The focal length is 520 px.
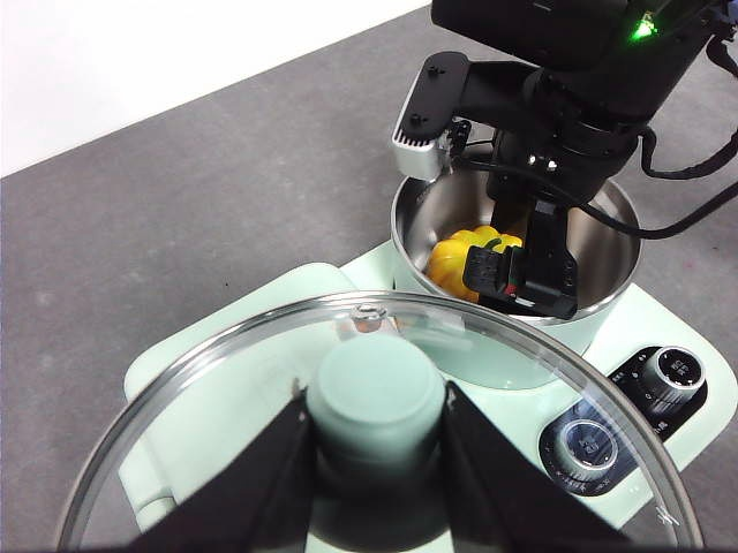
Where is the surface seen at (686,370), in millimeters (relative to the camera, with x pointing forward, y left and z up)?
(342, -201, -61)

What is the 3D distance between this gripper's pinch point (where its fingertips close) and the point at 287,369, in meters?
0.056

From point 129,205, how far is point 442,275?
0.365m

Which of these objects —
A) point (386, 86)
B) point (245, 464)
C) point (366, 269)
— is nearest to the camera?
point (245, 464)

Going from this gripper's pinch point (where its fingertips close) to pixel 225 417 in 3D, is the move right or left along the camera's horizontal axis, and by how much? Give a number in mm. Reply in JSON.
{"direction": "left", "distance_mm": 48}

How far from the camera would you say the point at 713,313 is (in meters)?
0.453

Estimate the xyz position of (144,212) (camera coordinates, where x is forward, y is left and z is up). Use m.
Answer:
(0.540, 0.239, 0.066)

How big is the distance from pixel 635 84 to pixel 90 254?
19.04 inches

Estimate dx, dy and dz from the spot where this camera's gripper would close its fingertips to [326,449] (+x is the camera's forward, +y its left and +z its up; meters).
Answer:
(-0.022, 0.011, -0.004)

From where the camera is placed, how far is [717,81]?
0.656 meters

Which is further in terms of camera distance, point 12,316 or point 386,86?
point 386,86

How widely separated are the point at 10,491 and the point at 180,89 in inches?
18.26

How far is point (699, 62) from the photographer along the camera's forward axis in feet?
2.238

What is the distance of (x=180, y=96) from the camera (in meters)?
0.643

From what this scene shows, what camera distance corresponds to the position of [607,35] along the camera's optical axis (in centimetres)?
20.1

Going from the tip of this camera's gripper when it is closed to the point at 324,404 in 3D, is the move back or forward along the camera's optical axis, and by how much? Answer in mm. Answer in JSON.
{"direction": "back", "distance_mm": 23}

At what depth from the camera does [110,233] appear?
524 mm

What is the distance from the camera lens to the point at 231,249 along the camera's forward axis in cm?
50.9

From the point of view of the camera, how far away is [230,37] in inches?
24.98

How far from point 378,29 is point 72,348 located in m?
0.576

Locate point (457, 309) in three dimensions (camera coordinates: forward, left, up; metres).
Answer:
(0.183, -0.028, -0.011)

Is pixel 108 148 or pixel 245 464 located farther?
pixel 108 148

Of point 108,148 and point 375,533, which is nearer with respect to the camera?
point 375,533

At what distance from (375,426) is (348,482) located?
14mm

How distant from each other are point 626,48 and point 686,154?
1.418 ft

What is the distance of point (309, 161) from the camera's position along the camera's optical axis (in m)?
0.584

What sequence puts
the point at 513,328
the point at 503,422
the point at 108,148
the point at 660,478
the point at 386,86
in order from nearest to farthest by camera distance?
1. the point at 660,478
2. the point at 513,328
3. the point at 503,422
4. the point at 108,148
5. the point at 386,86
